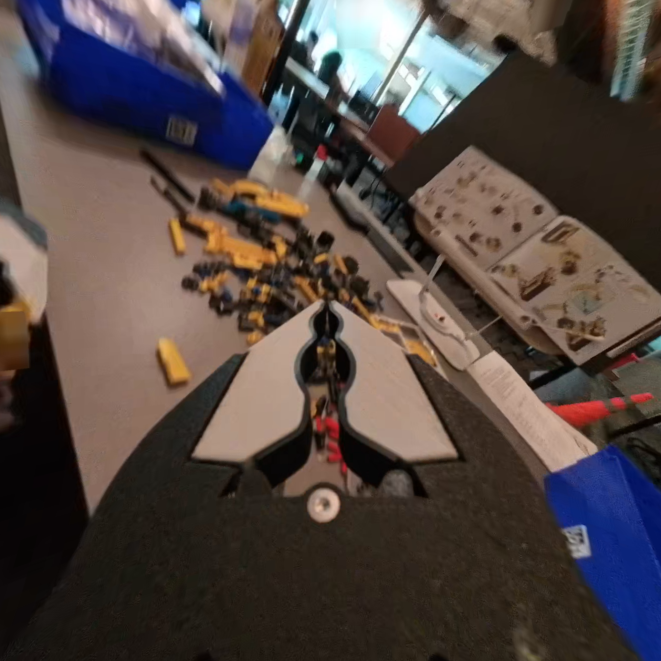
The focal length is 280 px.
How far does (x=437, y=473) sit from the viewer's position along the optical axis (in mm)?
62

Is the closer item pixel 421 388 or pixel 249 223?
pixel 421 388

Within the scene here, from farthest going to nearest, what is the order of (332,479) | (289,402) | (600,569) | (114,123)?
(114,123), (600,569), (332,479), (289,402)

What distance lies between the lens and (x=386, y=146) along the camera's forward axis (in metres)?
2.104

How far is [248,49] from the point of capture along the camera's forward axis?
688 millimetres

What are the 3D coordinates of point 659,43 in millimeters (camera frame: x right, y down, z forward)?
(3925, -3416, 3306)

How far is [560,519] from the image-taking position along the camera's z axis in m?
0.350

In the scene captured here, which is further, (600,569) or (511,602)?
(600,569)

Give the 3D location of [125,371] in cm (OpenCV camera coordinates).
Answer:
(-15.0, 3.0, 20.3)

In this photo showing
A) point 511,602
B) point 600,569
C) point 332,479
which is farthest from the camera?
point 600,569

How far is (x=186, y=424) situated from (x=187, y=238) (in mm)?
326

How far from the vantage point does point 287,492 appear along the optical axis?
0.211m

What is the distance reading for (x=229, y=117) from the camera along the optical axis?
1.448 ft

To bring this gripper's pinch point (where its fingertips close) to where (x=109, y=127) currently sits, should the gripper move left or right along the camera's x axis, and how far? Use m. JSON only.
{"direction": "left", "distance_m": 0.314}

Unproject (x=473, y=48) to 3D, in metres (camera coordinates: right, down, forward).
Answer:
(2.385, -4.709, 4.634)

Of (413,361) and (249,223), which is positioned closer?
(413,361)

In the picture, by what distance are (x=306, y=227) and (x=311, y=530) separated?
1.831 feet

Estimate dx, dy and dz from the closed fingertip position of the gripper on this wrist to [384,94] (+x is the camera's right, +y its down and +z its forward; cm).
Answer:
(93.4, -410.8, 468.5)

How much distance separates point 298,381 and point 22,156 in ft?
1.324

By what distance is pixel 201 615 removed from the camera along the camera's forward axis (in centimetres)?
4.0

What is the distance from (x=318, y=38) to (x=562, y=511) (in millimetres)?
5759

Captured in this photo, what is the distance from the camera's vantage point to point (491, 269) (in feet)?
1.403

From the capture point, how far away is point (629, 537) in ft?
0.890

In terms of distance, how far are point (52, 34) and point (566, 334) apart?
0.721m

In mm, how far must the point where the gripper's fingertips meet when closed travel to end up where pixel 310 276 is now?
279

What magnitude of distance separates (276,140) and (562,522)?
0.840 meters

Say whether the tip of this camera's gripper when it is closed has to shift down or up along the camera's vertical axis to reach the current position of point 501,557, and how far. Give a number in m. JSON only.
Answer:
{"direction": "down", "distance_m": 0.052}
